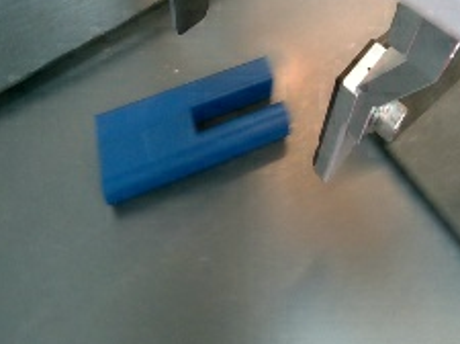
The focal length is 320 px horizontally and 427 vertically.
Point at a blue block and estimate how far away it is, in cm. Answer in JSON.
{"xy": [148, 144], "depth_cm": 16.6}
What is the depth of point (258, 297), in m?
0.146
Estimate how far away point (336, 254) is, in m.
0.153
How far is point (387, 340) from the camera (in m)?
0.137
